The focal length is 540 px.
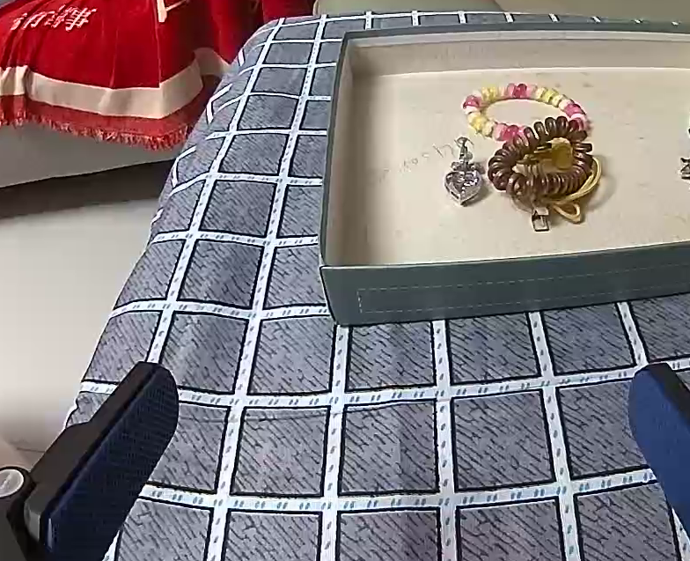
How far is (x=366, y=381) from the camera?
203 mm

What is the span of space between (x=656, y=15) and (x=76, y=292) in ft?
3.749

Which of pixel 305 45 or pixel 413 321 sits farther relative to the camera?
pixel 305 45

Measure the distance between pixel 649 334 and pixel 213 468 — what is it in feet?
0.577

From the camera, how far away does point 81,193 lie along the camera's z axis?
1221mm

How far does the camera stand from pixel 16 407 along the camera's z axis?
87.1 cm

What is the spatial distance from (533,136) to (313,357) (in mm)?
145

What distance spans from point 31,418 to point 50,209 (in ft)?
1.857

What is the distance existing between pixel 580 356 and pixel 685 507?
0.130m

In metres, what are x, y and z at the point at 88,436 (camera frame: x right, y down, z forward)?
(-0.042, 0.026, 0.080)

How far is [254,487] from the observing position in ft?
0.596

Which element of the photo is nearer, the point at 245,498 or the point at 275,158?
the point at 245,498

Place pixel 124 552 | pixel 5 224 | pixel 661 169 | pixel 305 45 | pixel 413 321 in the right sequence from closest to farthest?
pixel 124 552 < pixel 413 321 < pixel 661 169 < pixel 305 45 < pixel 5 224

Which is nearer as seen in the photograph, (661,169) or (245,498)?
(245,498)

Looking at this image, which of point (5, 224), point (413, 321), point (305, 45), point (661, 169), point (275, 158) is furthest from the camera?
point (5, 224)

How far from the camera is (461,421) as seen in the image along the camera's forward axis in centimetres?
18.6

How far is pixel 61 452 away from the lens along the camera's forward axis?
0.076m

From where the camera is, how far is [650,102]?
294 millimetres

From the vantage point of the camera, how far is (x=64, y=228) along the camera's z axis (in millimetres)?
1148

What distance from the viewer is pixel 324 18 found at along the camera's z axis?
42.7cm

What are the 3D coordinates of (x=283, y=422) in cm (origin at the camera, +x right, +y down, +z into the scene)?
(-2.3, 5.3, 19.8)

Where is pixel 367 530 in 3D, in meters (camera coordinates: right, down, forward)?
(0.006, 0.083, 0.166)
